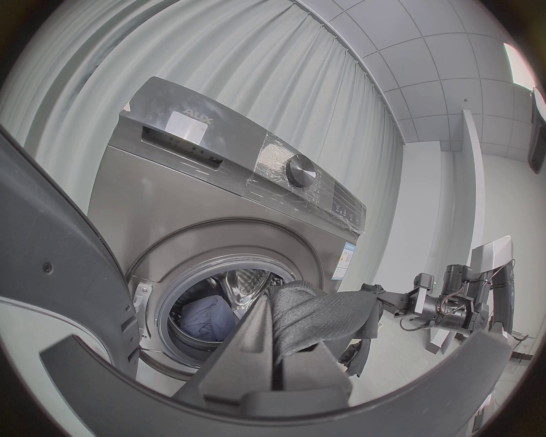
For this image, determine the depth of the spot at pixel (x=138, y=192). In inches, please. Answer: 5.9 inches
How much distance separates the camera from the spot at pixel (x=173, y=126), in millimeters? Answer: 149 millimeters
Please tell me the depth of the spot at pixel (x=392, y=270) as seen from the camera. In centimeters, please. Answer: 177.3 centimeters
